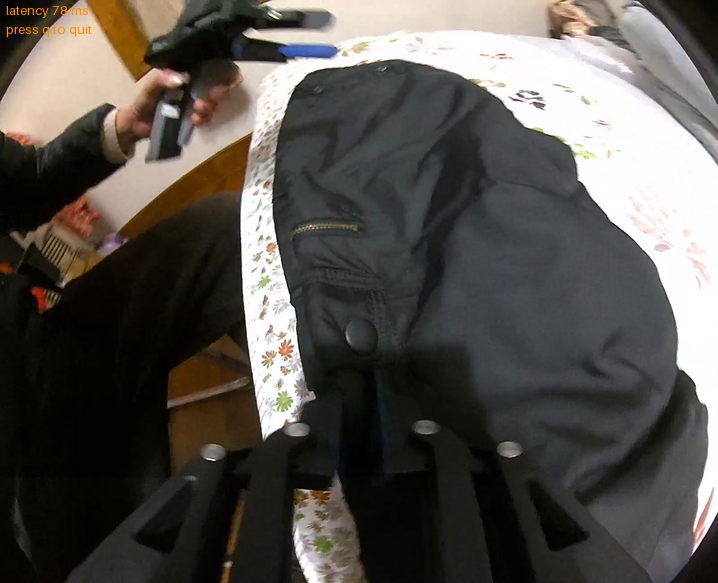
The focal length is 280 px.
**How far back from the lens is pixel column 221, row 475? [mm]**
58

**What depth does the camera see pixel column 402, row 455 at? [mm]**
72

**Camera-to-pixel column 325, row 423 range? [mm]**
88

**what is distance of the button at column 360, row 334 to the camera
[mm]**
133

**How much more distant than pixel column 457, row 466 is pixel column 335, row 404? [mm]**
36

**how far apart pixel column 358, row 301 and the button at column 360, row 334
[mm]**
18

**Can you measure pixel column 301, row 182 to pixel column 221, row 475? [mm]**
193

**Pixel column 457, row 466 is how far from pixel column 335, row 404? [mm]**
51

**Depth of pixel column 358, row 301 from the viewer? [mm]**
140

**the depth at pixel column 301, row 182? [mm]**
191

